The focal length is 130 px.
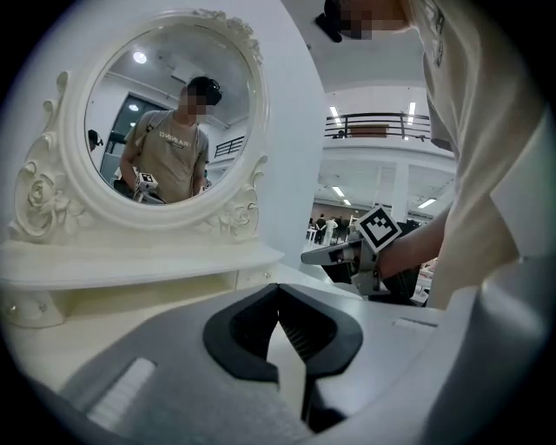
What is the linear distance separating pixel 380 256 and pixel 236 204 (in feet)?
1.256

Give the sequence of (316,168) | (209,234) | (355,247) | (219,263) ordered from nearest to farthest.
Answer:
(355,247)
(219,263)
(209,234)
(316,168)

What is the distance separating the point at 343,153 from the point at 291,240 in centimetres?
288.7

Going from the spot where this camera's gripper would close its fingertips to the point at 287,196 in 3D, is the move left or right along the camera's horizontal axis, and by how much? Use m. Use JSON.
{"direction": "right", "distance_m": 0.047}

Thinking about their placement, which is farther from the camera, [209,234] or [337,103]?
[337,103]

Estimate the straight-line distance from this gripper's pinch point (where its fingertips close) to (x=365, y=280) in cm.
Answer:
18.3

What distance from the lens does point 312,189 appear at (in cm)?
90.9

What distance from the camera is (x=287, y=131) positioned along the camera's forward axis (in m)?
0.540

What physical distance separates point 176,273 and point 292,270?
44.8 centimetres

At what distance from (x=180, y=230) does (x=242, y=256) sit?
171 millimetres

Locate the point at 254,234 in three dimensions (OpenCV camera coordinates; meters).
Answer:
(-0.083, 0.051, 0.483)

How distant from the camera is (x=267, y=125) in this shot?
15.90 inches

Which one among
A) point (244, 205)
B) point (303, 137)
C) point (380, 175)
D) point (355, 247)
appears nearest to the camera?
point (355, 247)

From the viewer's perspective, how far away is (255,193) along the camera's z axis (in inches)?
17.47

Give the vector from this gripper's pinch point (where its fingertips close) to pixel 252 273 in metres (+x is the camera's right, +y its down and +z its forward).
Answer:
(-0.076, 0.090, 0.229)

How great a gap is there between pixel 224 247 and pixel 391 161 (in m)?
3.225

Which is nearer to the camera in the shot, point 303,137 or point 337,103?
point 303,137

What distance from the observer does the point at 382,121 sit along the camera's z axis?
7.279 feet

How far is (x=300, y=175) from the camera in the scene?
2.378 feet

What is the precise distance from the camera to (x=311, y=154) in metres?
0.803

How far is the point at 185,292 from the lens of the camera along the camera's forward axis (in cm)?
24.9

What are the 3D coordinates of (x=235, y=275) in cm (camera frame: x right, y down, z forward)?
(-10.8, 14.2, 32.0)

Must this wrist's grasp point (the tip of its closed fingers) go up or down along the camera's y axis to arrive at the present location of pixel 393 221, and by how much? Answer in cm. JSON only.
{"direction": "up", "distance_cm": 5.2}

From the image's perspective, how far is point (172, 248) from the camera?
26.2 centimetres

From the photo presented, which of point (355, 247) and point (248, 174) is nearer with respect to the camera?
point (355, 247)

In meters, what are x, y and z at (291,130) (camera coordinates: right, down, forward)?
(0.070, -0.441, 0.567)

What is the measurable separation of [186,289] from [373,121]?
168.61 inches
